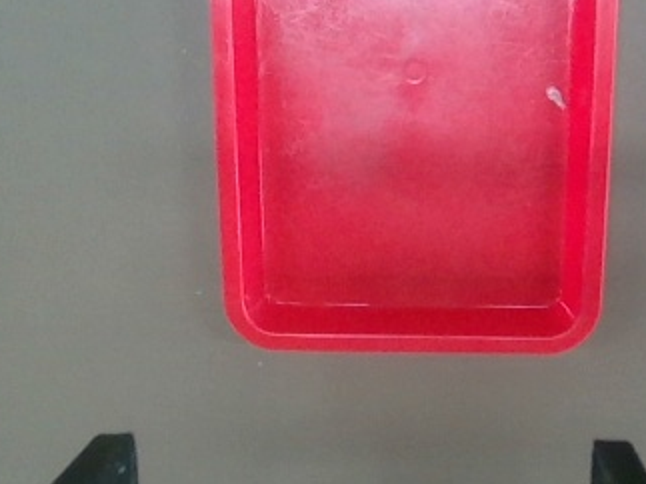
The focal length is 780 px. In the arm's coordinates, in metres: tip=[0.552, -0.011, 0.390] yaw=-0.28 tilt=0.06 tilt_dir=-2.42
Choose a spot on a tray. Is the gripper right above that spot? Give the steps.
Tray: at (415, 7)
Going straight down, the gripper lands at: (419, 168)
Error right in the picture ≈ -0.001 m
Error up in the picture ≈ 0.112 m
Picture right, in the arm's axes = (cos(yaw), sin(yaw)) = (cos(-0.28), sin(-0.28)) = (0.961, -0.276)
Picture up, in the arm's axes = (-sin(yaw), cos(yaw)) = (0.276, 0.961)
Move = error right × picture right + error up × picture up = -0.001 × (0.961, -0.276) + 0.112 × (0.276, 0.961) = (0.030, 0.108) m
New position = tip + move = (0.552, -0.011) + (0.030, 0.108) = (0.582, 0.097) m
Distance to move = √(0.030² + 0.108²) = 0.112 m
Lined up (within 0.02 m)? 0.112 ≥ 0.02, so no
